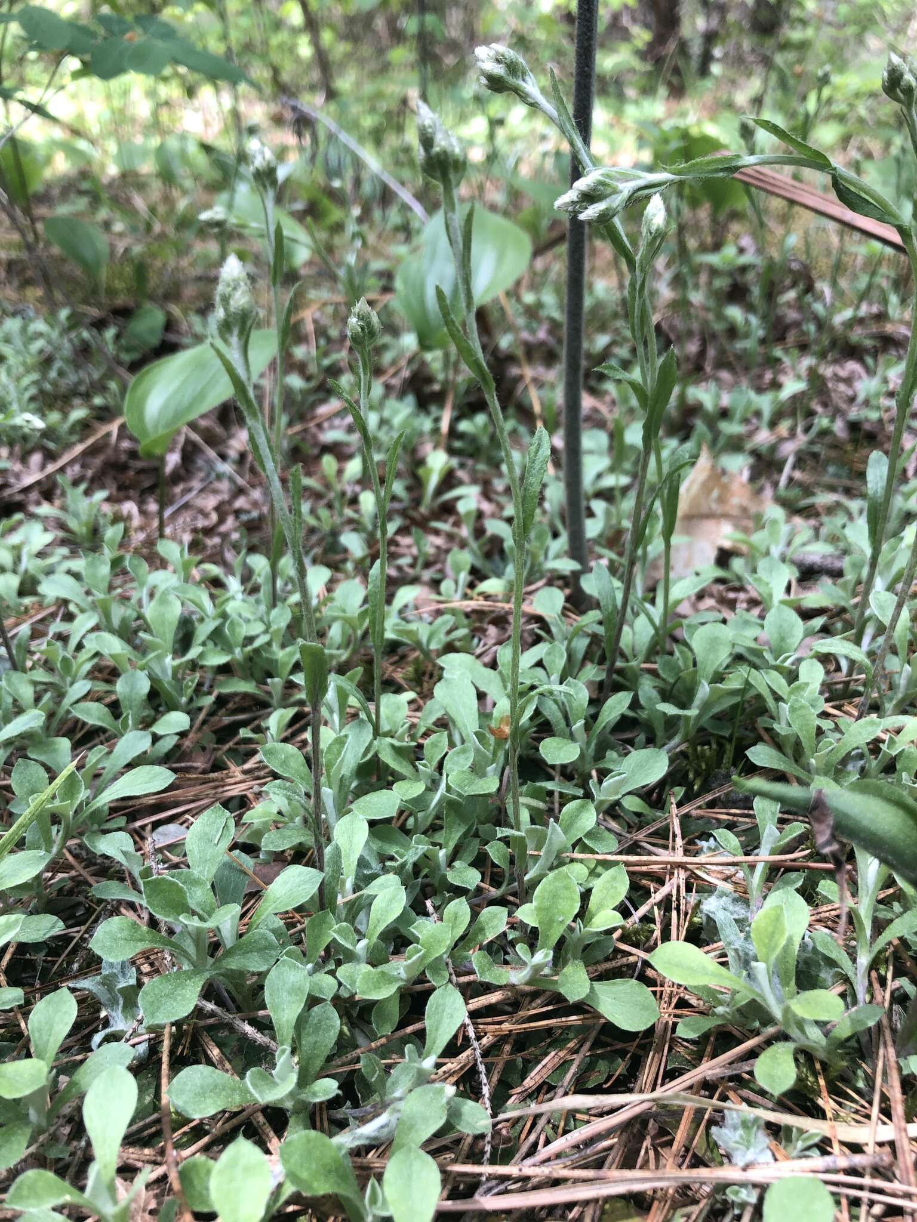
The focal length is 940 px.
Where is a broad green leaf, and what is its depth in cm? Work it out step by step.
Position in the image: (185, 390)
Edge pixels: (129, 426), (273, 333)
Size in pixels = √((273 − 129)² + (426 − 333)²) = 171 px
Physical size ≈ 6.1 cm
Distance = focal length × physical size / size in pixels = 940 × 6.1 / 171 = 33.5 cm
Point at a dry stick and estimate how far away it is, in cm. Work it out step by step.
Position in the image: (664, 1179)
Edge pixels: (437, 1209), (888, 1161)
Size in pixels = √((888 − 437)² + (1209 − 1161)²) = 454 px
Physical size ≈ 8.3 cm
Distance = focal length × physical size / size in pixels = 940 × 8.3 / 454 = 17.2 cm
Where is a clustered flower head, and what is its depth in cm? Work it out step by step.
Position in the image: (608, 192)
Edge pixels: (555, 207), (670, 175)
Size in pixels = √((670 − 555)² + (207 − 175)²) = 119 px
Physical size ≈ 2.4 cm
Distance = focal length × physical size / size in pixels = 940 × 2.4 / 119 = 19.0 cm
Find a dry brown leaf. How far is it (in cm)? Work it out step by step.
Position in the image: (708, 517)
Edge pixels: (653, 584), (736, 472)
Size in pixels = √((736 − 653)² + (584 − 472)²) = 139 px
Physical size ≈ 5.6 cm
Distance = focal length × physical size / size in pixels = 940 × 5.6 / 139 = 37.9 cm
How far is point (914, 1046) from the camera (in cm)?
18.6
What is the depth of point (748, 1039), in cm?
19.9
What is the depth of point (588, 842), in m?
0.23
